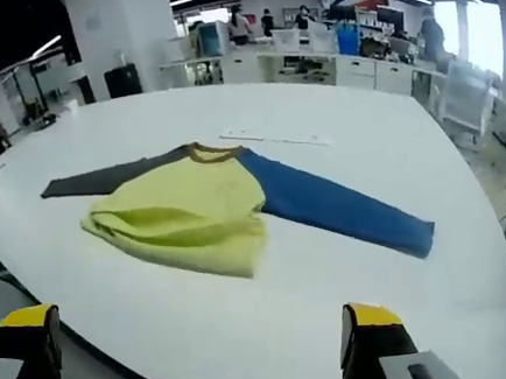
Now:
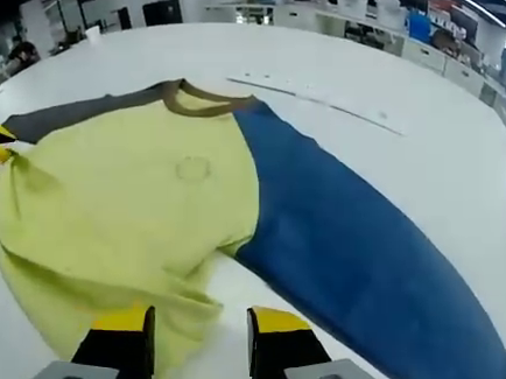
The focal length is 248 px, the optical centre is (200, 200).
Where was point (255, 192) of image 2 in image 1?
[260, 188]
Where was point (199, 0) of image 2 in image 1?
[153, 62]
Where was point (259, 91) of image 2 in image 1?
[241, 141]
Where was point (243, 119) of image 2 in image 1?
[240, 159]
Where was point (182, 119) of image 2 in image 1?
[206, 165]
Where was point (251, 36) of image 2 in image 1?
[214, 98]
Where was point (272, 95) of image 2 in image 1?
[249, 142]
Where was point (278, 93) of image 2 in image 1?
[252, 141]
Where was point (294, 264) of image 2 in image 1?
[285, 207]
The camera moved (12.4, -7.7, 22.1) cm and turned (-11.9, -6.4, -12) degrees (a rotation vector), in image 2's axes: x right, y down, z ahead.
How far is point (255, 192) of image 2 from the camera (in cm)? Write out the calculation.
Match in image 1: (260, 188)
Lens distortion: small
Without the rotation = (260, 188) rotated by (11.9, 6.4, 12) degrees = (299, 151)
Disparity in x = 299 − 255 = 44 px
Pixels from centre = 299 − 200 = 99 px
Depth = (focal length × move right − pixels from centre × move ahead) ÷ disparity = (248 × 12.4 − 99 × 22.1) ÷ 44 = (3075.2 − 2187.9) ÷ 44 = 887.3 ÷ 44 = 20.2 cm
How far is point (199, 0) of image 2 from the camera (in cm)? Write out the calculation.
Match in image 1: (153, 62)
Lens distortion: too large to triangulate
Depth ≈ 208.2 cm
